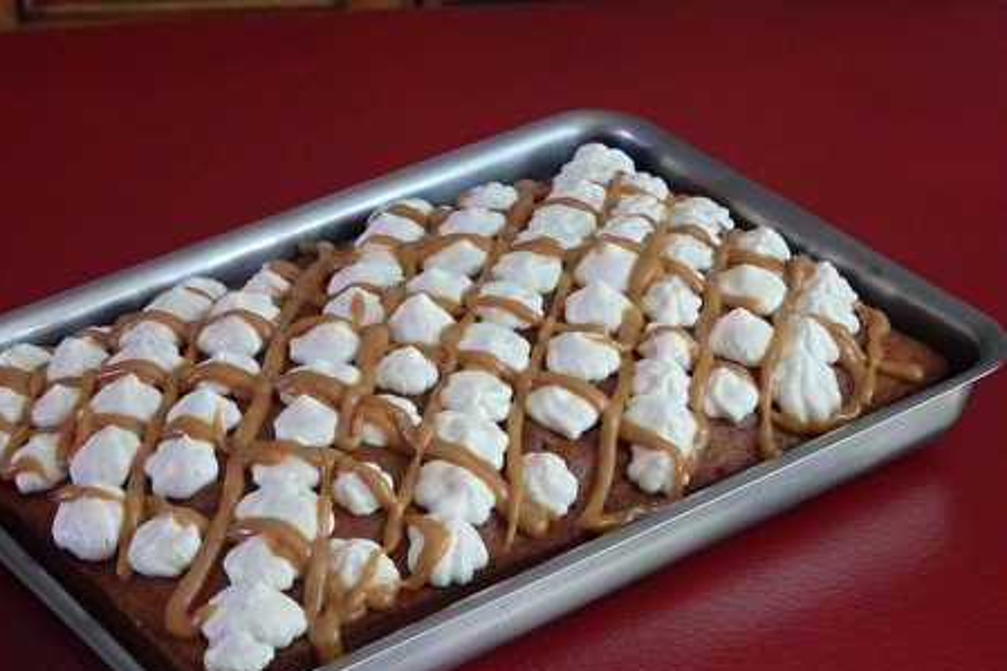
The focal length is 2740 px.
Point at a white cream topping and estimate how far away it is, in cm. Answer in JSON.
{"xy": [250, 629], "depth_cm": 93.9}
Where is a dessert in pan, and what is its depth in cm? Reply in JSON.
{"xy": [411, 414], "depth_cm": 101.5}
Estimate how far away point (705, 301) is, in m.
1.082
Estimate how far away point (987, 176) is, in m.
1.301
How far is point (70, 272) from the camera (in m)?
1.233
